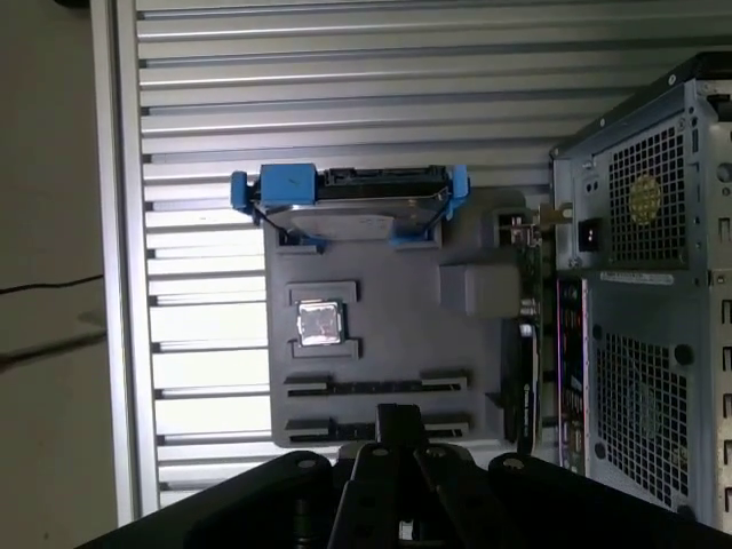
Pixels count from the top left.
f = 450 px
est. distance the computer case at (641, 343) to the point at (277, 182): 224 mm
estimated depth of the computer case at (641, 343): 262 mm
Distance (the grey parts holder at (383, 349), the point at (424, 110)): 202 mm
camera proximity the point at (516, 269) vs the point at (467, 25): The point at (516, 269)
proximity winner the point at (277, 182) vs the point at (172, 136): The point at (277, 182)
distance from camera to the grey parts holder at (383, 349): 373 mm
